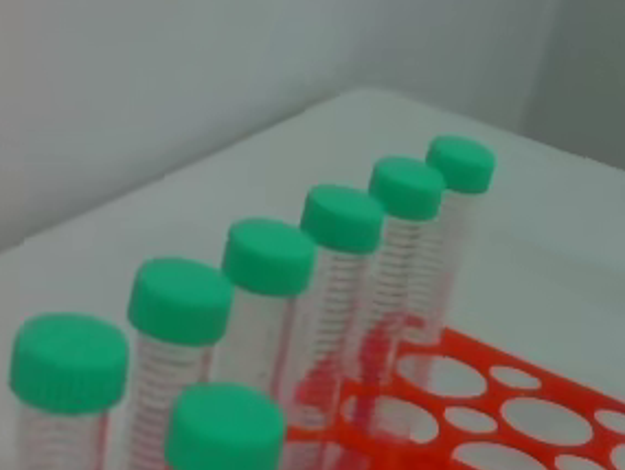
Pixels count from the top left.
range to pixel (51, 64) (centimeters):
55.5
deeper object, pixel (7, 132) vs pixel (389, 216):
pixel (7, 132)
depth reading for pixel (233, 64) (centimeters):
68.0
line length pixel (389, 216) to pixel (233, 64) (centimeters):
32.3
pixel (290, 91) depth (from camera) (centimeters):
74.5
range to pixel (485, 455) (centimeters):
39.4
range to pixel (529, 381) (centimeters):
41.5
